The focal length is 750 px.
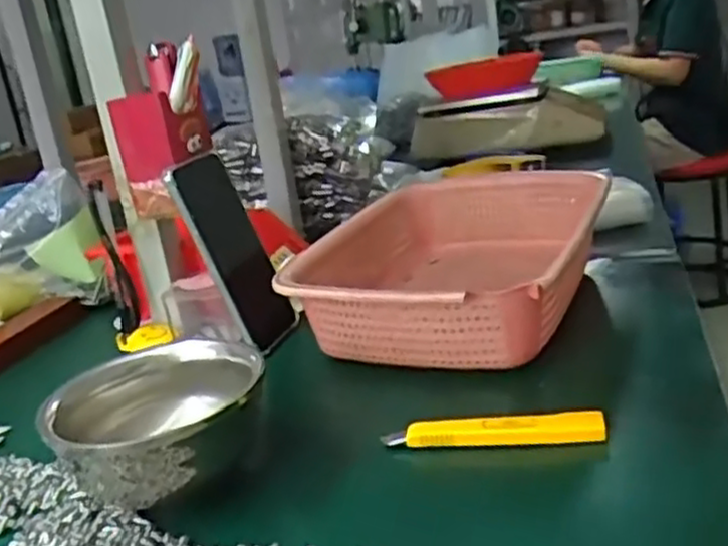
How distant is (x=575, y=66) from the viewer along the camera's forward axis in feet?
7.07

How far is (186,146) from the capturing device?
0.61m

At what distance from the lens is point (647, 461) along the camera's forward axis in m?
0.41

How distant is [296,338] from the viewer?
1.993ft

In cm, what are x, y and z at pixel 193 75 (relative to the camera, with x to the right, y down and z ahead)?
(-13.8, -15.9, 60.6)

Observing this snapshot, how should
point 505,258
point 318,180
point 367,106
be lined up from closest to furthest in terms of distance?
point 505,258 → point 318,180 → point 367,106

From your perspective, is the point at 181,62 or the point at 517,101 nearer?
the point at 181,62

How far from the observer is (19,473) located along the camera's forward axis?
478 mm

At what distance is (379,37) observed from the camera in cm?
246.9

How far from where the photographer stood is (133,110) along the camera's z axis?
589 millimetres

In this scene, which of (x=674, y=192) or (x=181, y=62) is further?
(x=674, y=192)

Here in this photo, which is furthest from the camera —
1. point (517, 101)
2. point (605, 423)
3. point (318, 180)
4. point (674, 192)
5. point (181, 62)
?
point (674, 192)

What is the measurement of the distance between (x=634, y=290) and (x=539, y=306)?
18.6 centimetres

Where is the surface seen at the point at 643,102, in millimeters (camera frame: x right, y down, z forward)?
(906, -552, 2436)

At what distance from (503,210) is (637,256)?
131 mm

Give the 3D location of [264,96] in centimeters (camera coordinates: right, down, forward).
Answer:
(-11.6, -20.5, 87.6)

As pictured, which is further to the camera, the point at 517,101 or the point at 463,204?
the point at 517,101

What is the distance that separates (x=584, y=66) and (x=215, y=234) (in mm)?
1804

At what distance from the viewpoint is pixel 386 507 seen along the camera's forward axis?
1.412 ft

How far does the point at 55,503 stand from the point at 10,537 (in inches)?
1.14

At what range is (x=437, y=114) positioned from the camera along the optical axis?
4.280 feet

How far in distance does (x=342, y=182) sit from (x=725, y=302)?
6.898ft

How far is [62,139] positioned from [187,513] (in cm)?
72.8
